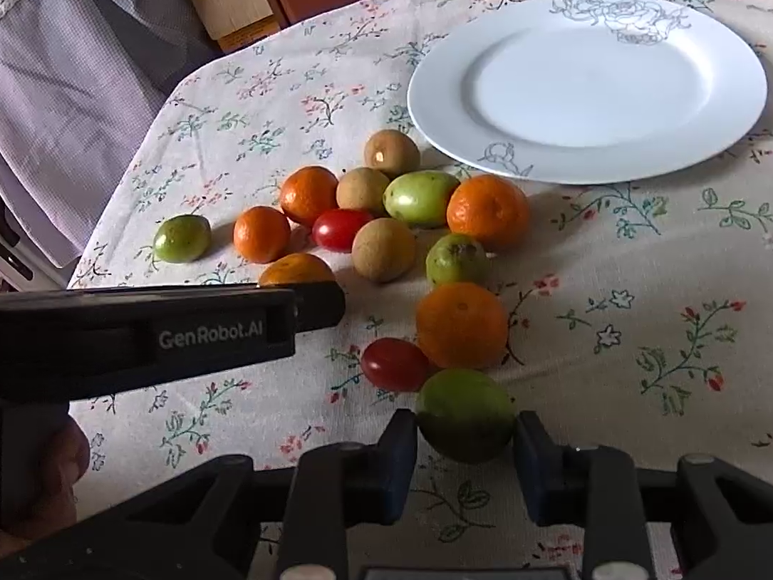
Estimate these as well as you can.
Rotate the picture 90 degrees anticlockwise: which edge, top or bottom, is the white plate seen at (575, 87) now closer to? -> top
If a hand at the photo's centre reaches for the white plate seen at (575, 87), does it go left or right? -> right
